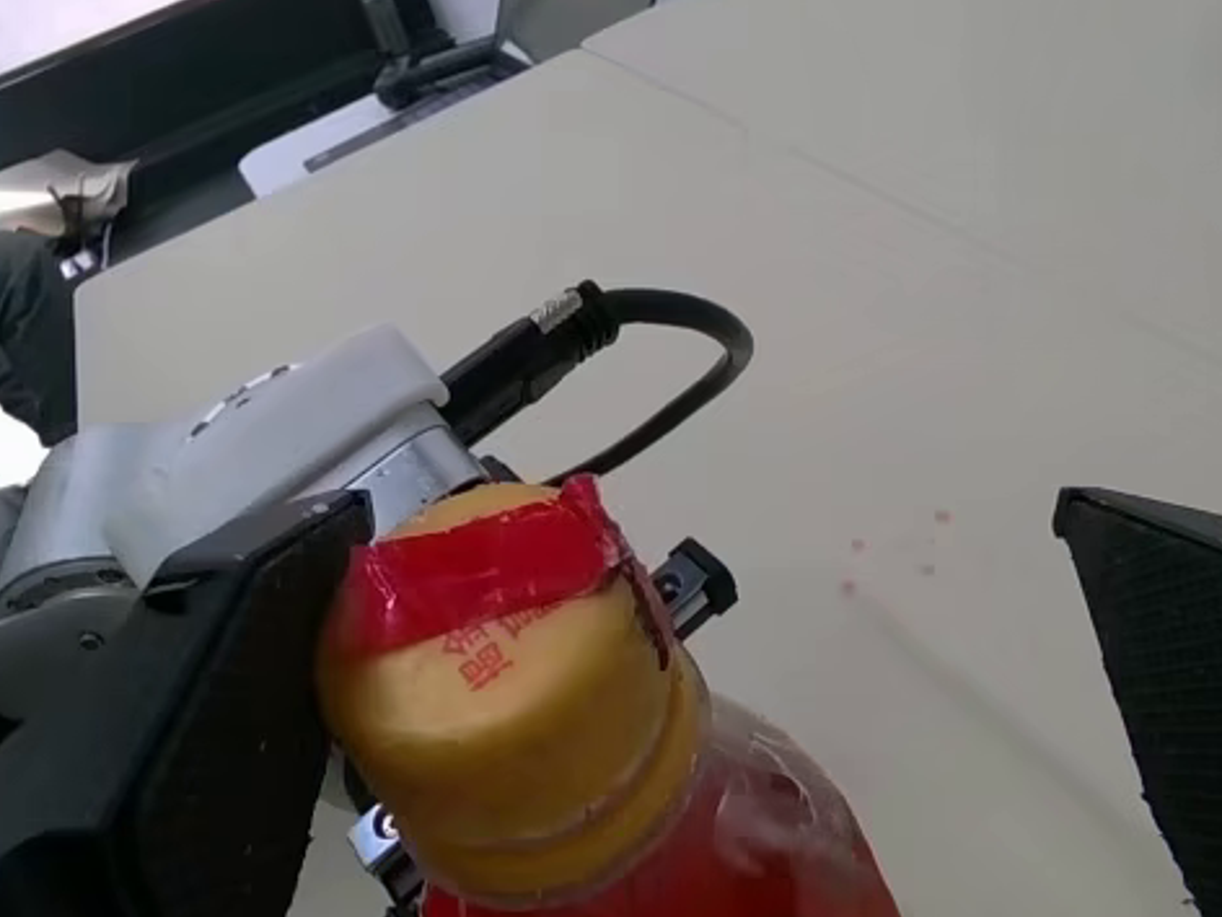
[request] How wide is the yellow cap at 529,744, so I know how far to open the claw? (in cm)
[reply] 3.0 cm
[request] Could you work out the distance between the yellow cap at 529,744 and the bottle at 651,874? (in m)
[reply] 0.024 m
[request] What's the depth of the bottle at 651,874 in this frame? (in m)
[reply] 0.094 m
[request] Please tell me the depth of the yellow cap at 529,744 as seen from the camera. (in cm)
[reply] 7.9 cm
